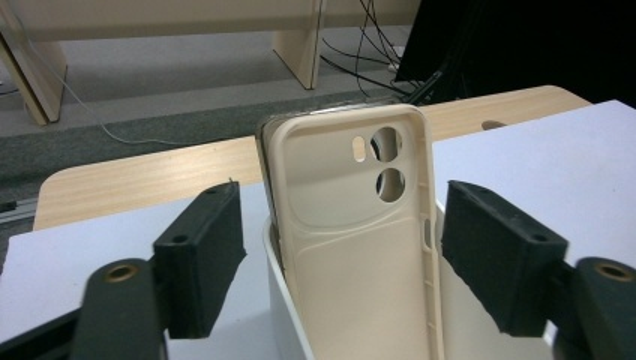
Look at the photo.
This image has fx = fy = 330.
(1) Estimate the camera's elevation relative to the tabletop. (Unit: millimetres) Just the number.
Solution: 227
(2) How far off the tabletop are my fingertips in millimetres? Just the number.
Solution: 143
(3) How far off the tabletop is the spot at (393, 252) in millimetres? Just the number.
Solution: 84
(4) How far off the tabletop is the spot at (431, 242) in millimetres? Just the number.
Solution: 89
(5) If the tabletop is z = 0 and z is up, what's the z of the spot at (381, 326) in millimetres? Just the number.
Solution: 53
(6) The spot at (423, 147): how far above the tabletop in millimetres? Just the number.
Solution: 130
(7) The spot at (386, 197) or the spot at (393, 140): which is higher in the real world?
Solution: spot at (393, 140)
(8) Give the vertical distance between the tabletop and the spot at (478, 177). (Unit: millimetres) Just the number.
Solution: 0
